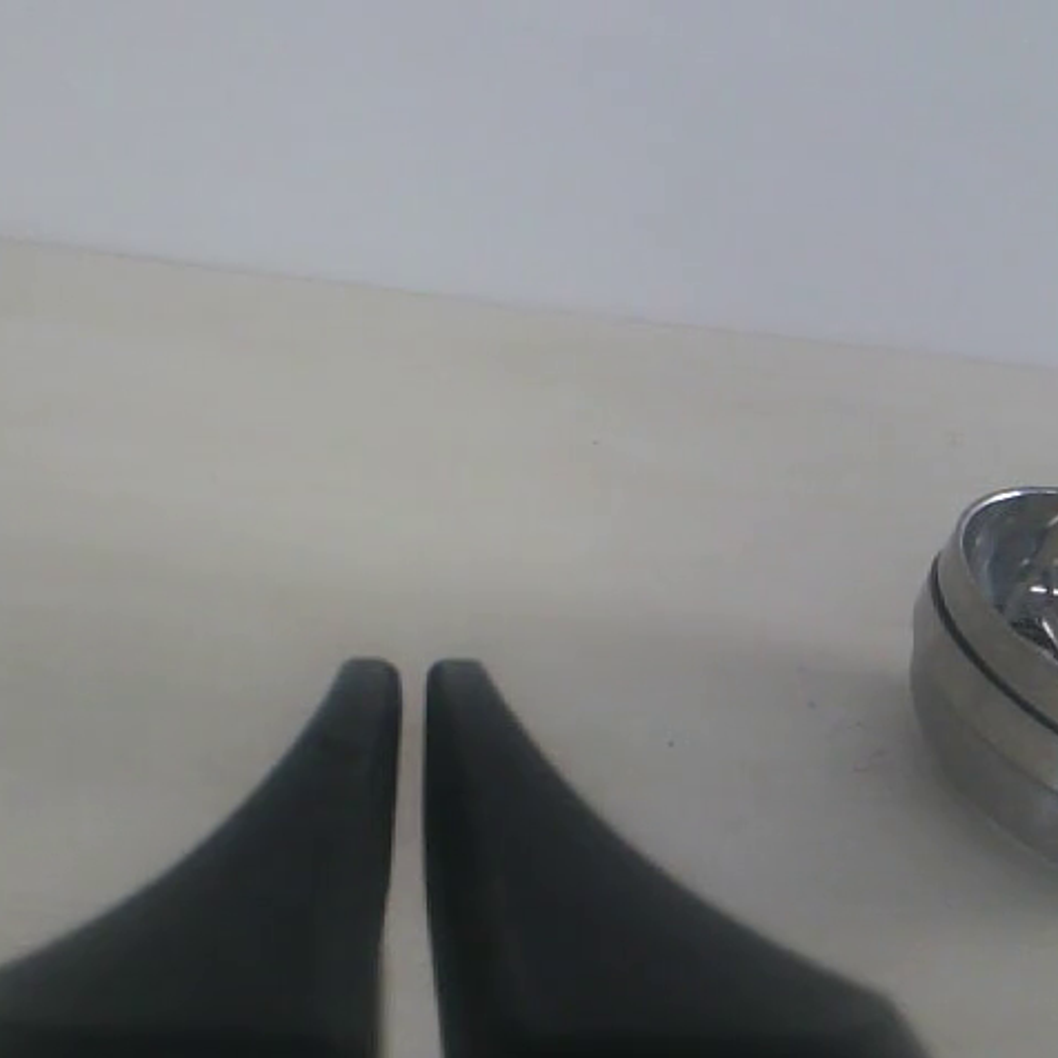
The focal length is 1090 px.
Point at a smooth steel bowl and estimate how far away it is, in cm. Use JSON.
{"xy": [1027, 667], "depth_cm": 31.1}
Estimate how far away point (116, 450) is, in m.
0.49
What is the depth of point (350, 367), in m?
0.59
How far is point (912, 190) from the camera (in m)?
0.64
